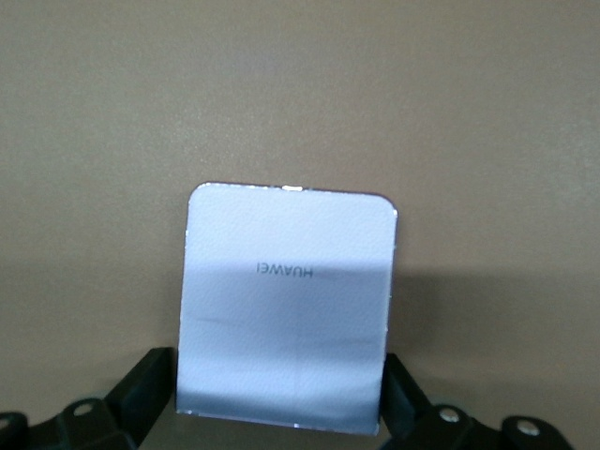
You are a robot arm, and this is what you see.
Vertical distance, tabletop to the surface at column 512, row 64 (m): 0.000
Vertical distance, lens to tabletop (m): 0.144
